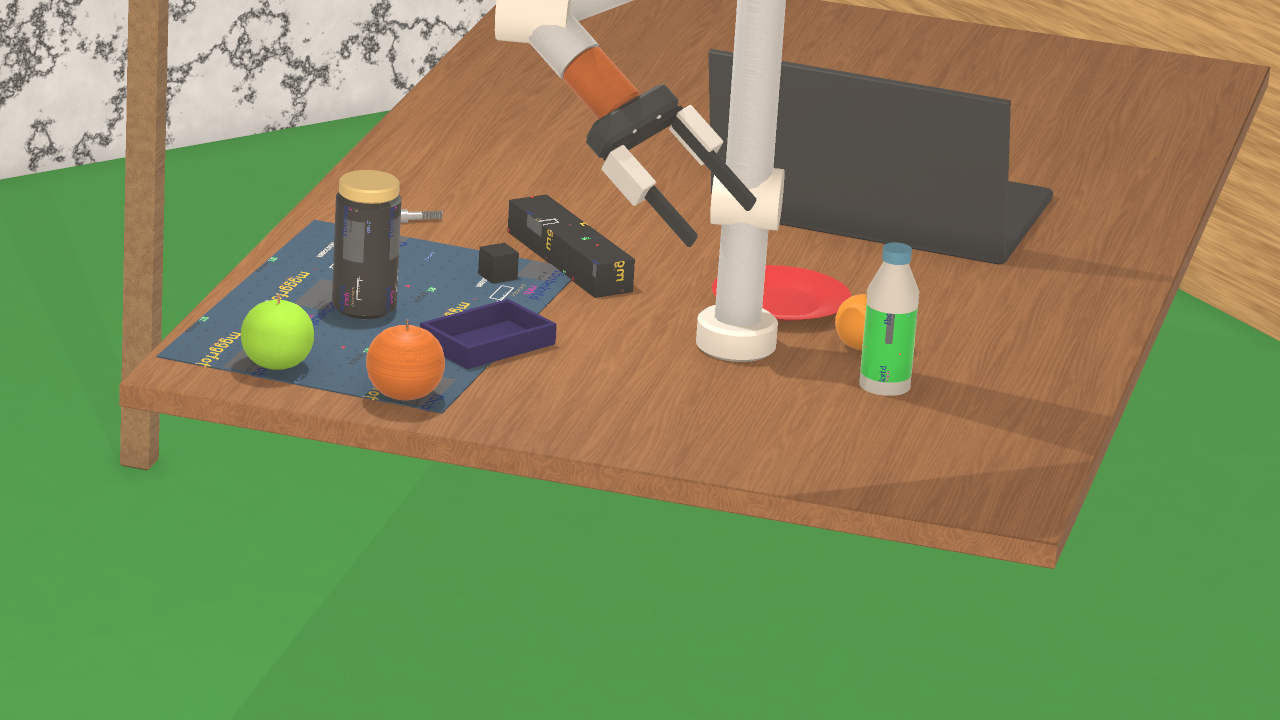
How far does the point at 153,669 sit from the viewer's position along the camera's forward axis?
5921 millimetres

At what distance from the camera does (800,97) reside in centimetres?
494.4

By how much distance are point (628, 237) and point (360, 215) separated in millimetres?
427

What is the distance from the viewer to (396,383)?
450.5cm

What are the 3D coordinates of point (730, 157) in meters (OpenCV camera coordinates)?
(0.094, -0.211, 4.624)

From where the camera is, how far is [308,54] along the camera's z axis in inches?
306.80

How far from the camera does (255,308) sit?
457.6cm

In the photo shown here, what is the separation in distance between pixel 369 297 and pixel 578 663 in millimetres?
1399

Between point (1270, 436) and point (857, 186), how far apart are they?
79.92 inches

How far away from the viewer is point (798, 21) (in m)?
5.723

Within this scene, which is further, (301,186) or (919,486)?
(301,186)

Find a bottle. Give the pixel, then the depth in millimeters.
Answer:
(890, 325), 4604 millimeters

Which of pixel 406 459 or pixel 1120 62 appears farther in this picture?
pixel 406 459

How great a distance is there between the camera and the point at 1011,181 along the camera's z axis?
17.074 feet

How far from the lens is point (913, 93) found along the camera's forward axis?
4.888 m

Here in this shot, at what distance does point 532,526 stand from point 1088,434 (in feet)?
6.335

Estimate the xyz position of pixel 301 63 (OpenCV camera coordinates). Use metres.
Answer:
(-0.595, -0.521, 7.791)

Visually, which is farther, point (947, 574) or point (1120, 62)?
point (947, 574)

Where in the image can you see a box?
(571,246)
